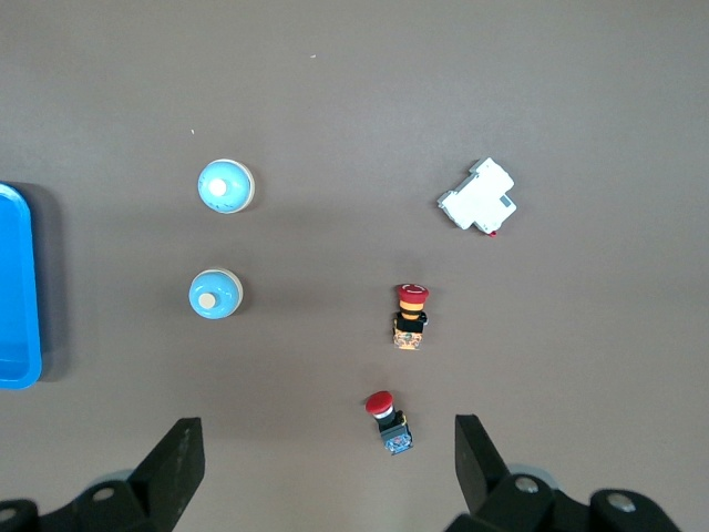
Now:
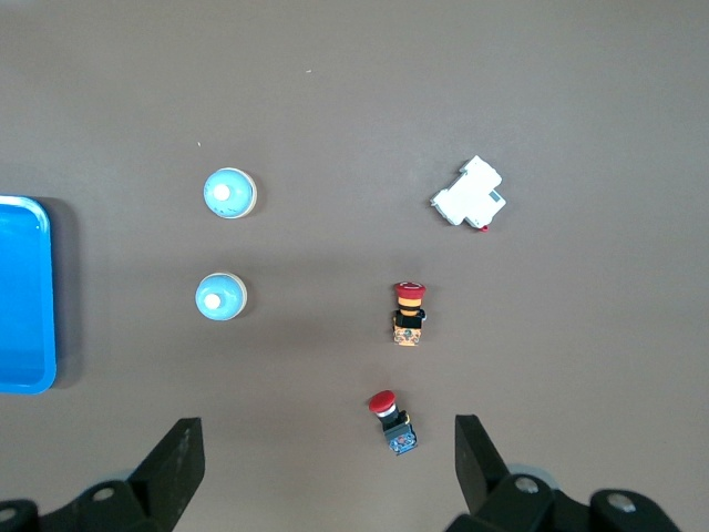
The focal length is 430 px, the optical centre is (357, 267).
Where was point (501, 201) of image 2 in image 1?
[511, 206]
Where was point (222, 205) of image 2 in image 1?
[217, 201]
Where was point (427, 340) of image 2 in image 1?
[427, 343]
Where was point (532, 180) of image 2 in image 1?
[544, 183]
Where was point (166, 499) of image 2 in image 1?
on the gripper
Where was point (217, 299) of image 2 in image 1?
[212, 298]
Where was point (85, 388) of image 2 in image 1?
[73, 383]
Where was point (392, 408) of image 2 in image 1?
[390, 410]
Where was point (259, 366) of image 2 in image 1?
[255, 364]
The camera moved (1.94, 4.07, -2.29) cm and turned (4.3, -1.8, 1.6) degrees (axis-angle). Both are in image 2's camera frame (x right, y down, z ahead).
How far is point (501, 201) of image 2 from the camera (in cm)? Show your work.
Same point in image 1: (511, 206)
Lens distortion: small
Without the rotation = (511, 206) rotated by (-4.3, 1.8, -1.6) degrees = (524, 234)
Parallax in y = 234 - 201 = 33 px
Pixels from centre = 234 - 267 = -33 px
Depth = (focal length * move down - pixels from centre * move ahead) / parallax = (430 * 4.07 - (-33) * (-2.29)) / 33 = (1750.1 - 75.57) / 33 = 1674.53 / 33 = 50.7 cm
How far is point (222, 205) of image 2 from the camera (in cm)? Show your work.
Same point in image 1: (217, 201)
Lens distortion: small
Without the rotation = (217, 201) rotated by (-4.3, 1.8, -1.6) degrees = (232, 238)
Parallax in y = 238 - 205 = 33 px
Pixels from centre = 238 - 267 = -29 px
Depth = (focal length * move down - pixels from centre * move ahead) / parallax = (430 * 4.07 - (-29) * (-2.29)) / 33 = (1750.1 - 66.41) / 33 = 1683.69 / 33 = 51.0 cm
